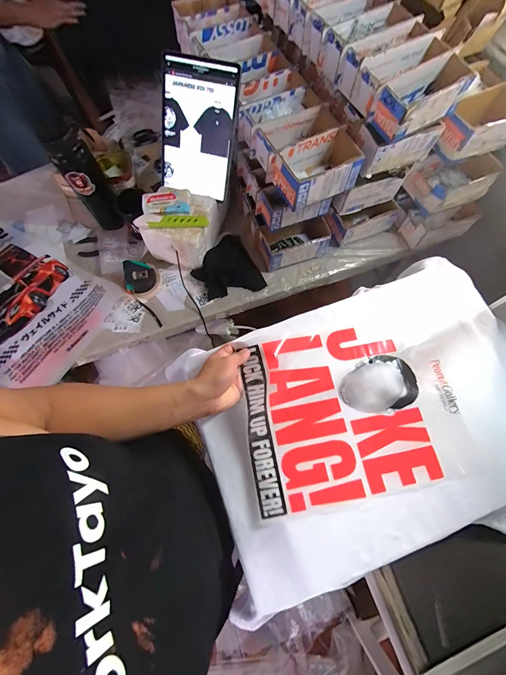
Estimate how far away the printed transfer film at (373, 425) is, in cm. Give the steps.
Edges: (246, 412), (505, 412)
Physical span ≈ 43.4 cm
Span in pixels = 505 - 246 = 259 px
Focal length ≈ 300 px
Depth = focal length × physical span / span in pixels = 300 × 43.4 / 259 = 50.3 cm
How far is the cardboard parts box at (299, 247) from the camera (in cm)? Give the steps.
Edges: (260, 251), (329, 229)
Physical span ≈ 17.9 cm
Span in pixels = √((329 - 260)² + (251 - 229)²) = 72 px
Depth = focal length × physical span / span in pixels = 300 × 17.9 / 72 = 74.6 cm
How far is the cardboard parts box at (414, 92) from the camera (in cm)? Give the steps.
Edges: (377, 136), (462, 60)
Physical span ≈ 21.4 cm
Span in pixels = √((462 - 377)² + (136 - 60)²) = 114 px
Depth = focal length × physical span / span in pixels = 300 × 21.4 / 114 = 56.3 cm
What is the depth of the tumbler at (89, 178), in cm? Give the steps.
Edges: (60, 138), (117, 229)
Physical span ≈ 24.6 cm
Span in pixels = √((117 - 60)² + (229 - 138)²) = 107 px
Depth = focal length × physical span / span in pixels = 300 × 24.6 / 107 = 69.0 cm
